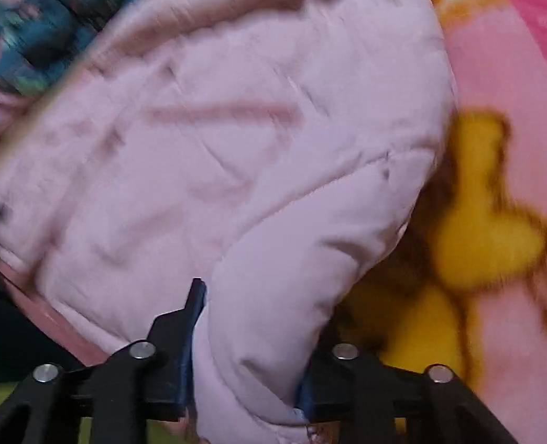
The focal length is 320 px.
What is the depth value of the spot at pixel 519,184, in centimetres? 12.8 centimeters.
Does the spot at pixel 324,289 lie farther from the camera than the spot at pixel 313,102? No.
Need depth of the spot at pixel 407,25 from the camera. Measure in centimetres. 18.6 centimeters.
Please compute the straight-line distance between the spot at pixel 105,220 and the spot at pixel 324,289. Measure in centimetres. 17.1 centimeters.
